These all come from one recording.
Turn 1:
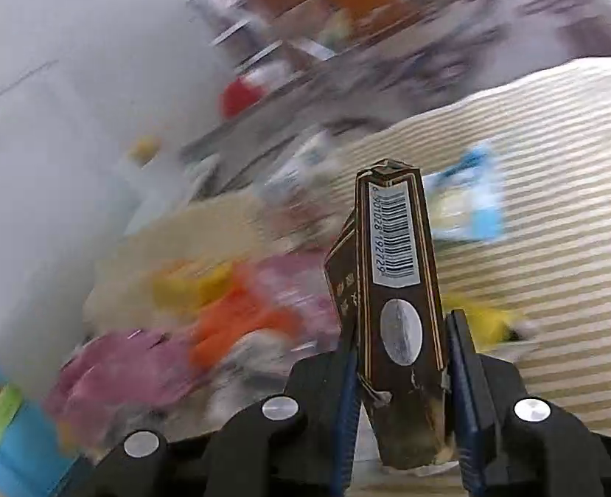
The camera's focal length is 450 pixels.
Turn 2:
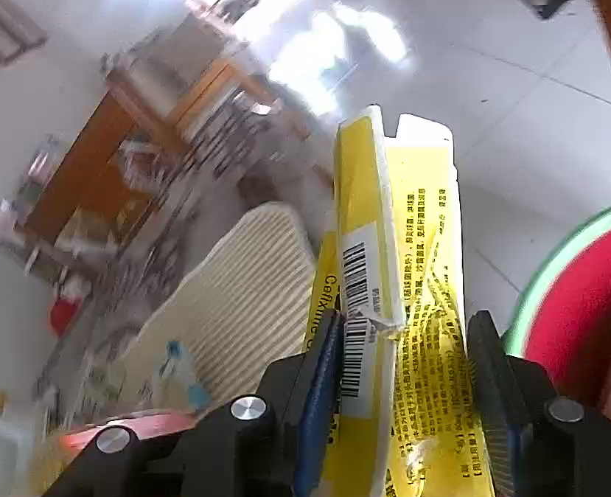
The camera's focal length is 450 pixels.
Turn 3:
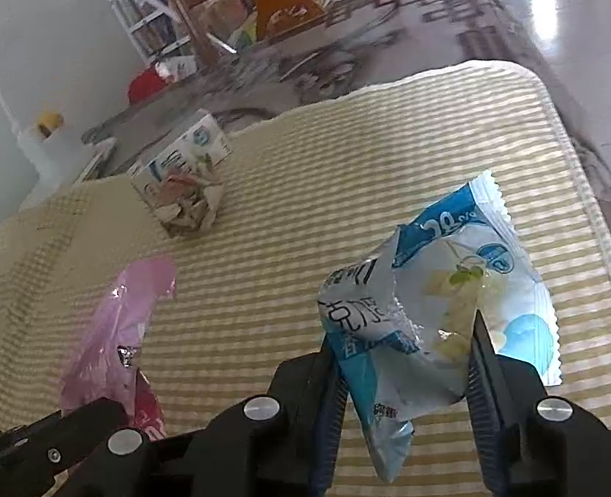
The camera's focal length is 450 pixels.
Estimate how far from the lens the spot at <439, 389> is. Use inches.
4.1

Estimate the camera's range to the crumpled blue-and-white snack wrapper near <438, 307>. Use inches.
4.5

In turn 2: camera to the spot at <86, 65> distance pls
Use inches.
121.2

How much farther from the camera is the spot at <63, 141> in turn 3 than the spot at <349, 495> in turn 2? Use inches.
22.3

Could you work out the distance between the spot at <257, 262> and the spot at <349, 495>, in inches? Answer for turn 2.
13.4

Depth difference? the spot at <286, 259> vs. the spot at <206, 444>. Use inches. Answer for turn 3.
10.0

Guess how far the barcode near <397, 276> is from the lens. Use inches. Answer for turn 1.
4.1

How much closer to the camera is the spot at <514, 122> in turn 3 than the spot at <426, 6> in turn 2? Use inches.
71.9

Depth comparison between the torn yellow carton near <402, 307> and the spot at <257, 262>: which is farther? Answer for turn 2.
spot at <257, 262>

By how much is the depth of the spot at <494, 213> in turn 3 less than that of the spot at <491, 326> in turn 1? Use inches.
3.8

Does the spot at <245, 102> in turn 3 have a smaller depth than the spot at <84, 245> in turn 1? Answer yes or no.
Yes

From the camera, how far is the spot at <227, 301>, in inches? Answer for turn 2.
17.0

